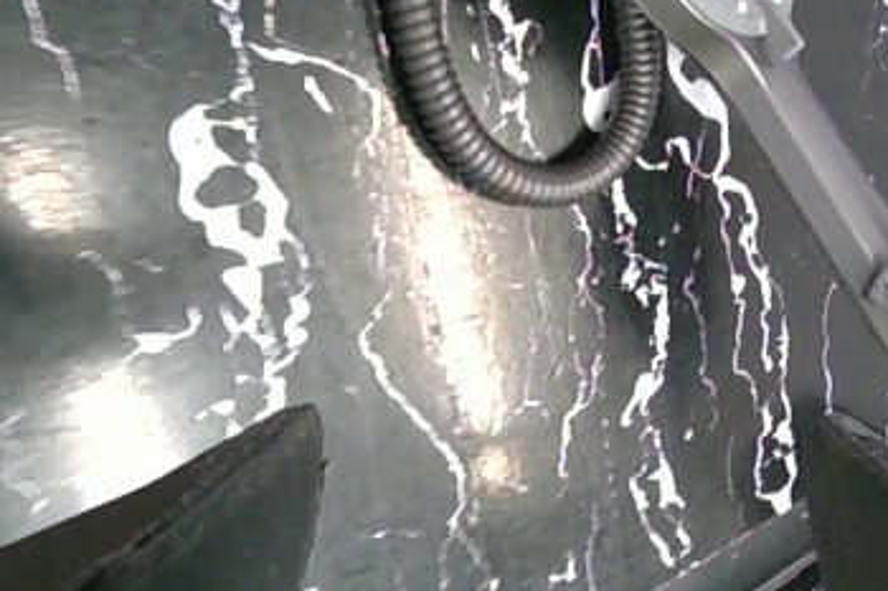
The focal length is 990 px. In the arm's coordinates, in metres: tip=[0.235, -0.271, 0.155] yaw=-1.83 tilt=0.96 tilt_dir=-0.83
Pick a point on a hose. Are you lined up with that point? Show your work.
Hose: pixel (430, 67)
Going straight down, the gripper lands at: (232, 327)
Gap right in the picture: about 0.053 m
Gap up in the picture: about 0.071 m
Picture right, in the arm's axes = (cos(yaw), sin(yaw)) = (cos(-1.83), sin(-1.83)) = (-0.256, -0.967)
Picture up, in the arm's axes = (-sin(yaw), cos(yaw)) = (0.967, -0.256)
Move = gap right * picture right + gap up * picture up = 0.053 * (-0.256, -0.967) + 0.071 * (0.967, -0.256) = (0.055, -0.069) m
Target = tip + move = (0.235, -0.271) + (0.055, -0.069) = (0.290, -0.340) m
Distance to move = sqrt(0.055^2 + (-0.069)^2) = 0.088 m
Lined up (within 0.02 m)? 0.088 >= 0.02, so no
